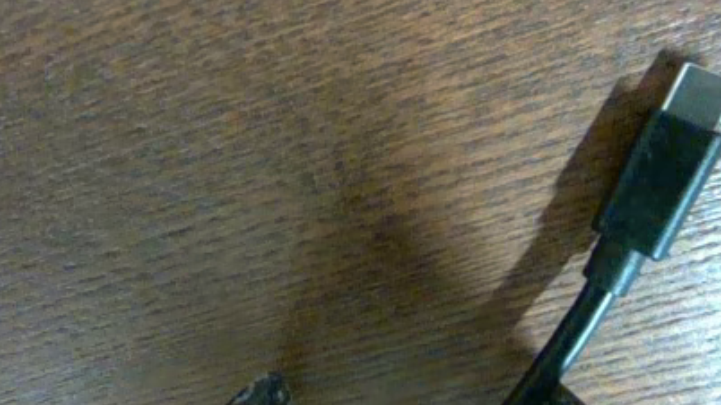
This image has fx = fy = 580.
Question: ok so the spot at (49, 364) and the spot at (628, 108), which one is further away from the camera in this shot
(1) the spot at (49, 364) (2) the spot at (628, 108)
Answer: (1) the spot at (49, 364)

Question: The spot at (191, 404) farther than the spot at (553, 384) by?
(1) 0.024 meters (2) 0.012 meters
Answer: (1) 0.024 meters

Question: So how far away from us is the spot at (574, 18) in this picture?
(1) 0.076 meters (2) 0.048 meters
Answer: (1) 0.076 meters

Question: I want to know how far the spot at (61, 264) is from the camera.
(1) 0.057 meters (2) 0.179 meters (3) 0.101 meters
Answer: (3) 0.101 meters

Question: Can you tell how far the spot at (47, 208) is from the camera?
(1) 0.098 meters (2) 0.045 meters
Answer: (1) 0.098 meters

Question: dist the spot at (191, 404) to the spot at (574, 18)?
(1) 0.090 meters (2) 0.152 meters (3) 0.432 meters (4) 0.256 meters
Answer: (1) 0.090 meters

